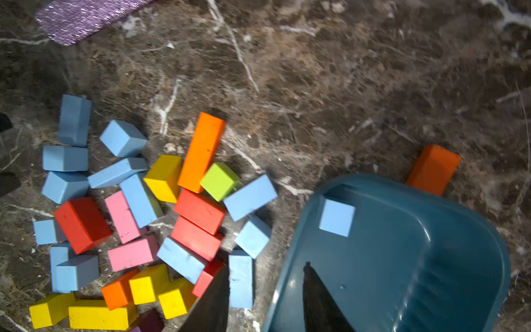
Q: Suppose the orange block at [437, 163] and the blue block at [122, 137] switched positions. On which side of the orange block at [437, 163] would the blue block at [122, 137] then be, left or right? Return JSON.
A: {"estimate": "right"}
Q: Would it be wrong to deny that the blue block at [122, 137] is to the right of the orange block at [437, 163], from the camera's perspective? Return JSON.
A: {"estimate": "no"}
